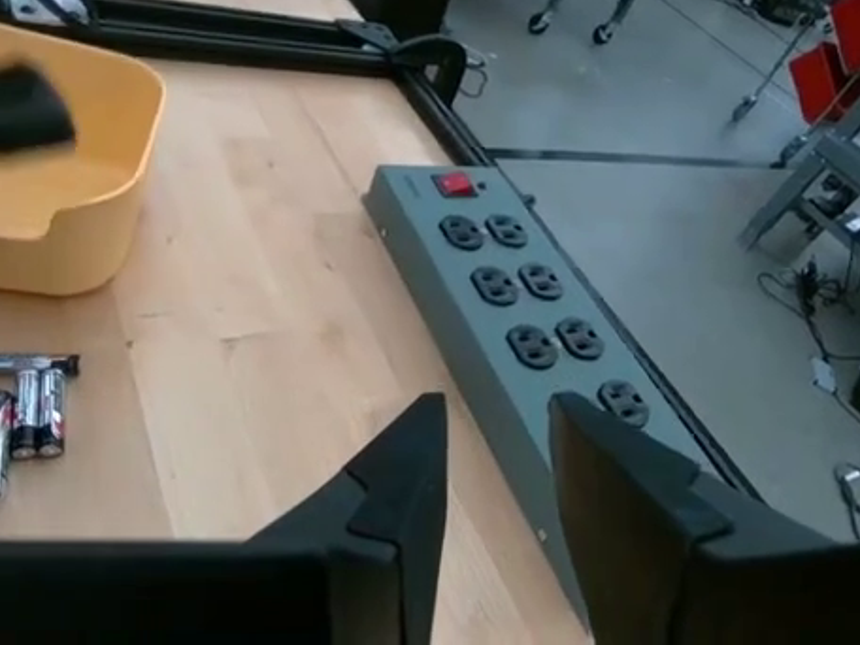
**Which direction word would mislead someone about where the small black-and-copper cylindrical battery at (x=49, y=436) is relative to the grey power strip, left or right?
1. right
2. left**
1

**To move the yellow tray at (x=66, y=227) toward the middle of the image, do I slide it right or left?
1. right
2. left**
1

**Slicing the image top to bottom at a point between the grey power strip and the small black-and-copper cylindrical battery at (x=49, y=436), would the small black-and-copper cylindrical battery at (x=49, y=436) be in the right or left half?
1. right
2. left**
2

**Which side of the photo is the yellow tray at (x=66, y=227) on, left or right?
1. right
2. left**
2

